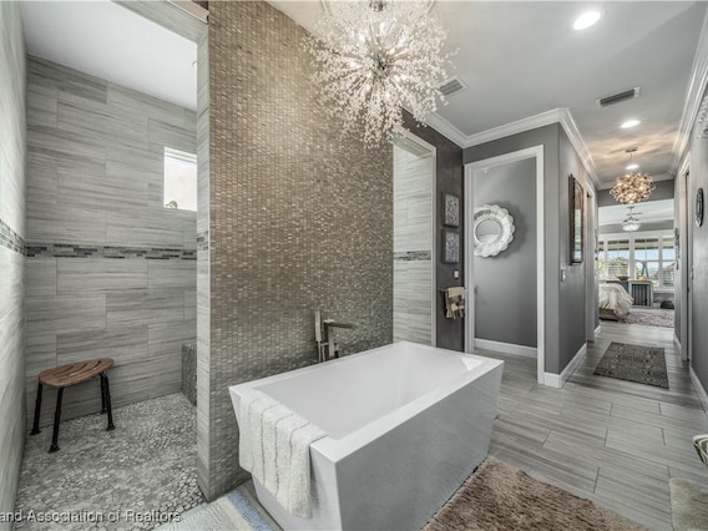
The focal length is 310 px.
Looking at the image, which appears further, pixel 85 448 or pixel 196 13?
pixel 85 448

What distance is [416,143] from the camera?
3144 mm

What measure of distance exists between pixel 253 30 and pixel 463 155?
2885 millimetres

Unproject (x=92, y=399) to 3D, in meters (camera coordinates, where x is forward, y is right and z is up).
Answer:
(2.47, -2.08, -1.07)

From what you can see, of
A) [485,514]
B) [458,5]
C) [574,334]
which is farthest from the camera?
[574,334]

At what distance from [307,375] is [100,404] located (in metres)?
1.97

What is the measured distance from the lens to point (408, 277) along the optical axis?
348 cm

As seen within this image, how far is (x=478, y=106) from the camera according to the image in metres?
3.11

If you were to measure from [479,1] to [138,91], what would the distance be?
8.99ft

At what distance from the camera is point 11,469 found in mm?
1417

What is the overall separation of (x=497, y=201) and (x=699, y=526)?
13.0ft

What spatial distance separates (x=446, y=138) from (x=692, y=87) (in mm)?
2074

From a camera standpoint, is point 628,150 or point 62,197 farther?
point 628,150

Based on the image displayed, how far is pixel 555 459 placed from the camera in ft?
6.47

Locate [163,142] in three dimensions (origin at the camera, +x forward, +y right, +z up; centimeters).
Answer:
(283, -173, 112)

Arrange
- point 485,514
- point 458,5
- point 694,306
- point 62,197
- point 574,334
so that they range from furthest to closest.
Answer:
point 574,334
point 694,306
point 62,197
point 458,5
point 485,514

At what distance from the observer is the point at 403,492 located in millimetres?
1253

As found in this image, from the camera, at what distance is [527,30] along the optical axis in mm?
2094

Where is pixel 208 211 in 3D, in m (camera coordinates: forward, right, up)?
(1.60, -0.75, 0.28)

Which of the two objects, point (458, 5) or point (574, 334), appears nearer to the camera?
point (458, 5)

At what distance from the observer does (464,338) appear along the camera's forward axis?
3.81 metres

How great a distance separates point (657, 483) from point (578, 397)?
4.12ft

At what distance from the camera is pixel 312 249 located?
82.2 inches
